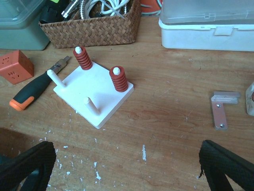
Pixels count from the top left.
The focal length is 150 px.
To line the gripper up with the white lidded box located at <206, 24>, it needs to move 163mm to the right.
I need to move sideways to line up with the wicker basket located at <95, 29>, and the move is 85mm to the left.
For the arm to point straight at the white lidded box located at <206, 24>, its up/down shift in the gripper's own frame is 60mm up.
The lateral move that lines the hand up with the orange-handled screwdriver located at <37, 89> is 219mm to the left.
